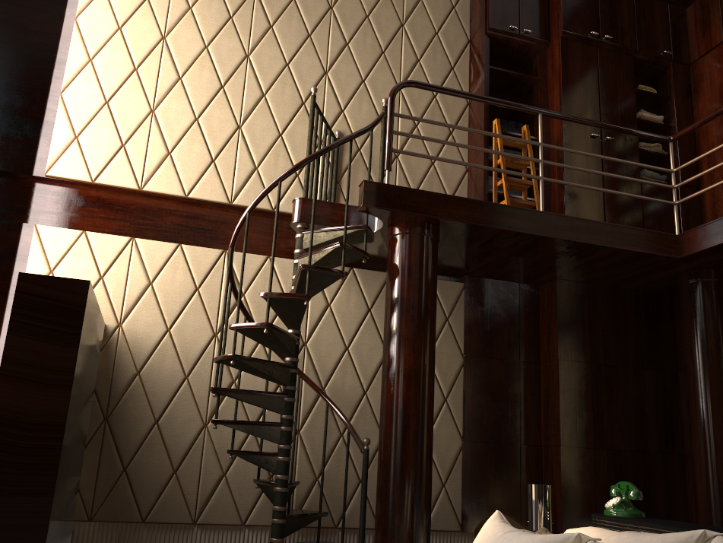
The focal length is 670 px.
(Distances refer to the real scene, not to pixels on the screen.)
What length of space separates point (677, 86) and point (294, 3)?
3.21 meters

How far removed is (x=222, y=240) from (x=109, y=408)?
1.33 m

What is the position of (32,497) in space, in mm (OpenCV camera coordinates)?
(-1396, 959, 2860)

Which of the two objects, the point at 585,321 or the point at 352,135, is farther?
the point at 585,321

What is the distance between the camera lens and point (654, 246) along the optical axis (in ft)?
14.4

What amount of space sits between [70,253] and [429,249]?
90.0 inches

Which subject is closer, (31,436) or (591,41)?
(31,436)

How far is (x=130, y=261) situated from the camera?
4415 mm

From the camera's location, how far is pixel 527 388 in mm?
5034

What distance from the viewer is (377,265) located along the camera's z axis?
5.00 metres

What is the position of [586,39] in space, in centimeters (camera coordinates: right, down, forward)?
(182, -188, 545)

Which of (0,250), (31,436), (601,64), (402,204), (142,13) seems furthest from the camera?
(601,64)

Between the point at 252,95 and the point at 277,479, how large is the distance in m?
2.74

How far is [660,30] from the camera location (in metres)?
5.69

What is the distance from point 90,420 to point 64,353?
124 centimetres

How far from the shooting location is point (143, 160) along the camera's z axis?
15.1 feet

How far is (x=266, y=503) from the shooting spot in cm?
429

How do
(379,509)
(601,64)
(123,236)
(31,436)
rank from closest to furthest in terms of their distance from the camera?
(31,436) < (379,509) < (123,236) < (601,64)

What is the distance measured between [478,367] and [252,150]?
228 centimetres

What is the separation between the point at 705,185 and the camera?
17.6 ft

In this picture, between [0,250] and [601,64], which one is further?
[601,64]

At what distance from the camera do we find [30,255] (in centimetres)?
423

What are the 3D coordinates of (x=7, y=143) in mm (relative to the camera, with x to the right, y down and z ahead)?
(-2304, -833, 4385)
